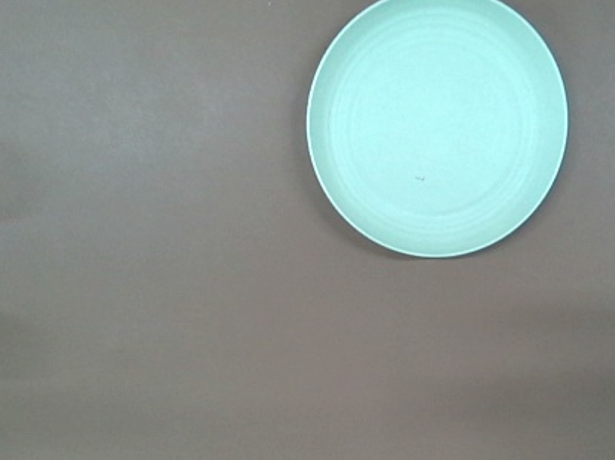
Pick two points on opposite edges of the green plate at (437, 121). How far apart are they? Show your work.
Actual size ≈ 22.7 cm
Opposite edges: (306, 122), (568, 122)
Apparent size = 568 − 306 = 262 px
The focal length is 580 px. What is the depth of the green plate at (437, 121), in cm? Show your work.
Depth = focal length × actual size / apparent size = 580 × 22.7 / 262 = 50.3 cm
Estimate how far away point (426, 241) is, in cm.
52.5
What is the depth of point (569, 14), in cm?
50.0
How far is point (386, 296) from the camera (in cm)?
54.4
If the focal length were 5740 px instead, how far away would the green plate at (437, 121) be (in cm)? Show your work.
Depth = focal length × actual size / apparent size = 5740 × 22.7 / 262 = 497.3 cm
